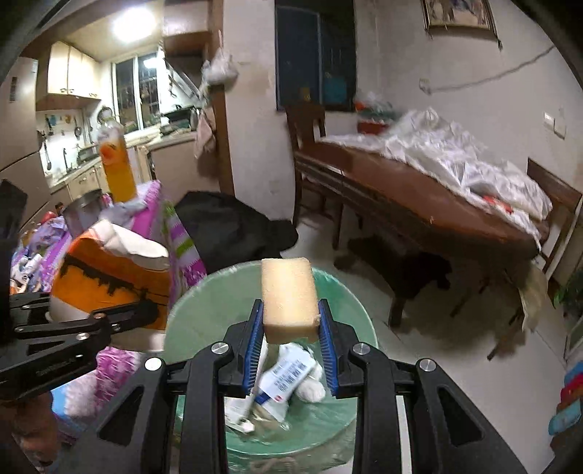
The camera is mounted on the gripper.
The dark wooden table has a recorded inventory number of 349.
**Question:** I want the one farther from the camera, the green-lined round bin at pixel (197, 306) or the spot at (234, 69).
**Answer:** The spot at (234, 69).

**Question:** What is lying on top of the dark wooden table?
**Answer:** A crumpled, whitish translucent sheet is lying on the wooden table.

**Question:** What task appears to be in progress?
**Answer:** Placing items into a round container

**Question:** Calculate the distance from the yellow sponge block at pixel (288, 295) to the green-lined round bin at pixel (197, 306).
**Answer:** 203 mm.

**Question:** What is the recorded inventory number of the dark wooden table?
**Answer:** 349

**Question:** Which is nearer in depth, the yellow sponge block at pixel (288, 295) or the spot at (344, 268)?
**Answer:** The yellow sponge block at pixel (288, 295).

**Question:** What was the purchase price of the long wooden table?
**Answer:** The photo cannot show this.

